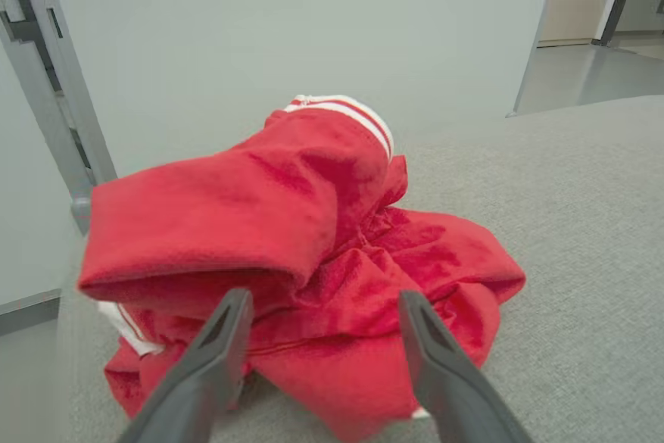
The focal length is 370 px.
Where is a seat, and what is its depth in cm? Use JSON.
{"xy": [621, 263], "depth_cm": 26.1}
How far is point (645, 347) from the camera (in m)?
0.206
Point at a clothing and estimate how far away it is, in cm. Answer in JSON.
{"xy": [296, 248], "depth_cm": 14.0}
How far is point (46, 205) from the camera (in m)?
0.600
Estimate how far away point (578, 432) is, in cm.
17.0
